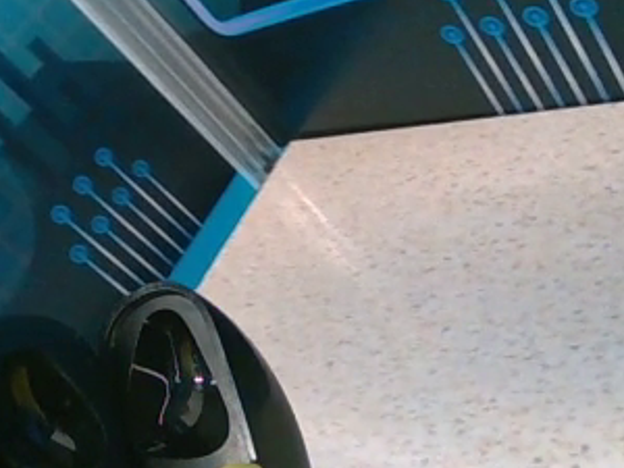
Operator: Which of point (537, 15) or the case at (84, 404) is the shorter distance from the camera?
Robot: The case at (84, 404) is nearer the lens.
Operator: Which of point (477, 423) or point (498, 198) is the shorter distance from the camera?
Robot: Point (477, 423) is nearer the lens.
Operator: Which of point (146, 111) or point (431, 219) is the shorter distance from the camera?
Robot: Point (431, 219) is nearer the lens.
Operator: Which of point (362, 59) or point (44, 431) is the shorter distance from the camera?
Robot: Point (44, 431) is nearer the lens.
